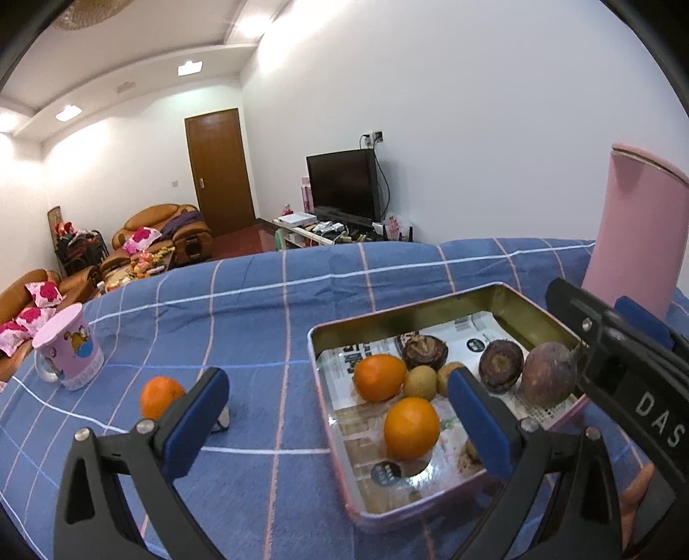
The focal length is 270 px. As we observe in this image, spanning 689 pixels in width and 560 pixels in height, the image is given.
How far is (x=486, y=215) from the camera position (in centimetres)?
101.9

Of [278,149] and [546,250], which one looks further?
[278,149]

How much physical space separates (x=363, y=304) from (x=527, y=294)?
20.0cm

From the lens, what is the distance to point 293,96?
6.652 ft

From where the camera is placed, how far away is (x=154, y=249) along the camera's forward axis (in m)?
2.42

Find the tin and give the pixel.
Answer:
(340, 435)

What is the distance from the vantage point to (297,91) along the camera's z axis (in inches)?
76.22

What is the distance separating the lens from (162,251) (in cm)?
192.4

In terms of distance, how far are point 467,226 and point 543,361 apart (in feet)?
3.85

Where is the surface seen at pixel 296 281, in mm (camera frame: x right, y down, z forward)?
(-43, -14, 281)

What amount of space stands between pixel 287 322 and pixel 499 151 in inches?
44.09

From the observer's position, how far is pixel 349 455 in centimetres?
15.0

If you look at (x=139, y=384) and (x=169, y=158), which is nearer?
(x=139, y=384)

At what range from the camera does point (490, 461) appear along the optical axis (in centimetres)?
6.2

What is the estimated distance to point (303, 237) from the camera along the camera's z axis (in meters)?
1.98

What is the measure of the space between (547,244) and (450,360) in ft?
0.79

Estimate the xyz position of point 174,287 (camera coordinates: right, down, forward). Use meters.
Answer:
(-0.209, -0.009, 0.293)

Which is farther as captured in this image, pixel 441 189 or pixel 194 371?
pixel 441 189
